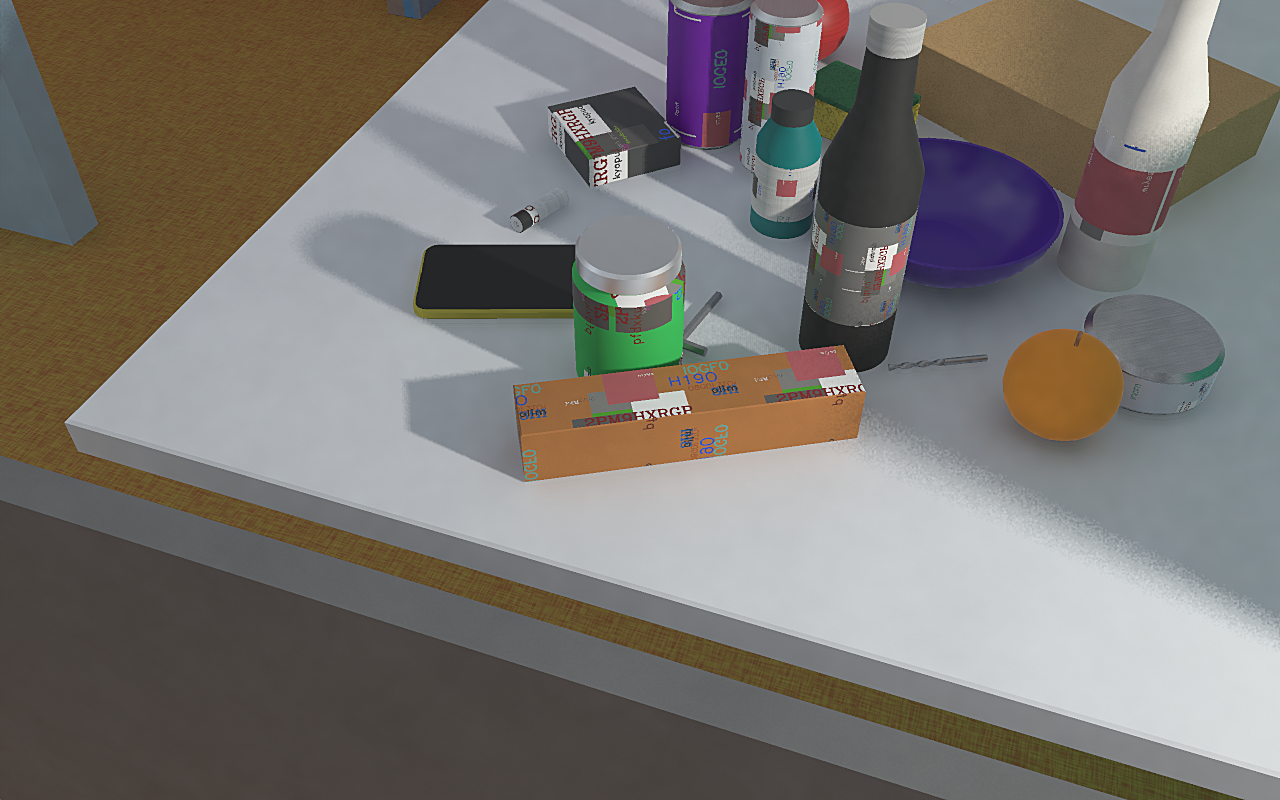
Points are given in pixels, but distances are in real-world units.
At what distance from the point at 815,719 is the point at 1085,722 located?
245 mm

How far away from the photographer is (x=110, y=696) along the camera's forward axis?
1.886 ft

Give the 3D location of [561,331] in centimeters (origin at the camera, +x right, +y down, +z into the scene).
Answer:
(-5.3, -4.6, 78.6)

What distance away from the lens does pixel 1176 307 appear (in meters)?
0.752

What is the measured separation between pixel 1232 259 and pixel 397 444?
0.609 m

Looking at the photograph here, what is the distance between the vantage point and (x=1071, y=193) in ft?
2.954

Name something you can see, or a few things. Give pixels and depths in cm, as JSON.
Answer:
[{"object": "bottle", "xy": [868, 199], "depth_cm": 66.5}, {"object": "box", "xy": [1060, 86], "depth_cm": 90.5}]

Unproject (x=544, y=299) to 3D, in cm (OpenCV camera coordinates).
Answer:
(-6.5, -6.9, 79.7)

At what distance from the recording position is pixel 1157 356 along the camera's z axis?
71.8cm

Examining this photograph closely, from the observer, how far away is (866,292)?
0.711 metres

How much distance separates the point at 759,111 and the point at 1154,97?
0.919 feet

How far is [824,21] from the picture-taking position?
3.299 ft

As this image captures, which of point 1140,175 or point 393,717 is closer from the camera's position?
point 393,717

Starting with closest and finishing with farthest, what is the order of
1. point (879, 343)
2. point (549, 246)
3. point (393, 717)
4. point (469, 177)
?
point (393, 717) → point (879, 343) → point (549, 246) → point (469, 177)

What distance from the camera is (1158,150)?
73.9 cm

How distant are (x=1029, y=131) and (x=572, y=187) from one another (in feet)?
1.178

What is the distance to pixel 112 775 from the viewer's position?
2.149 feet

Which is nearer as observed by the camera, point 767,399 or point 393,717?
point 393,717
